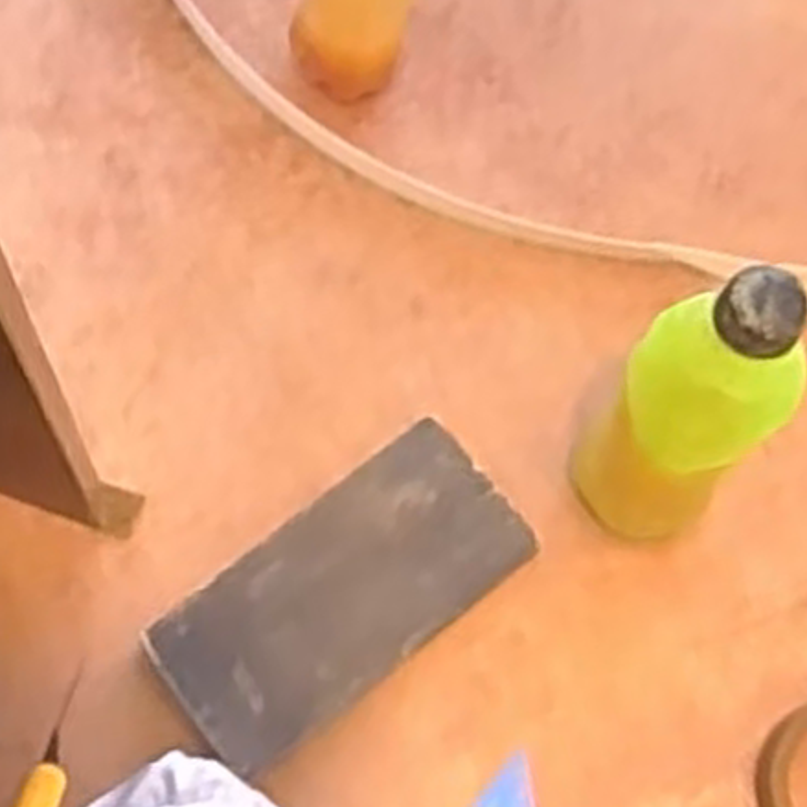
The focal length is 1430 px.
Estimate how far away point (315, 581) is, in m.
0.647
